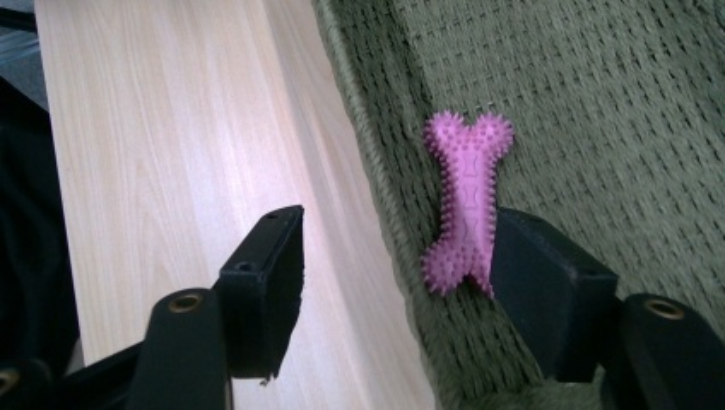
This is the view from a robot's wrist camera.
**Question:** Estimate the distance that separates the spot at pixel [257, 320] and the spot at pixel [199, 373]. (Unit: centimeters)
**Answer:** roughly 1.9 centimeters

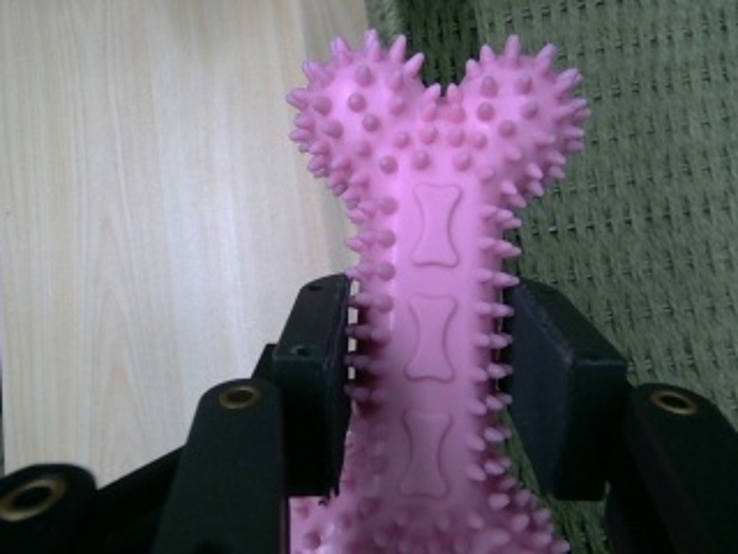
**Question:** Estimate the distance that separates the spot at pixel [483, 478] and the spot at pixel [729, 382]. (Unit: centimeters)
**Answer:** roughly 24.7 centimeters

